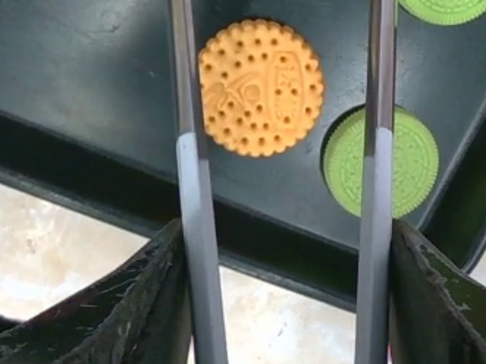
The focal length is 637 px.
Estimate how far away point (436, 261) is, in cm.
11.5
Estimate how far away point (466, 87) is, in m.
0.249
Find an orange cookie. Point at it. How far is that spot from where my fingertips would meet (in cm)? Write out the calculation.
Where the fingertips would meet: at (293, 234), depth ≈ 14.9 cm
Orange cookie: at (260, 88), depth ≈ 22.4 cm
Forward = object depth - fingertip depth = 22.4 - 14.9 = 7.5 cm
Right of the fingertips ≈ -1.4 cm
Down from the fingertips ≈ -4.1 cm
Distance = sqrt(forward^2 + right^2 + down^2) = sqrt(7.5^2 + (-1.4)^2 + (-4.1)^2) = 8.7 cm
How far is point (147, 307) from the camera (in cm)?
9.6
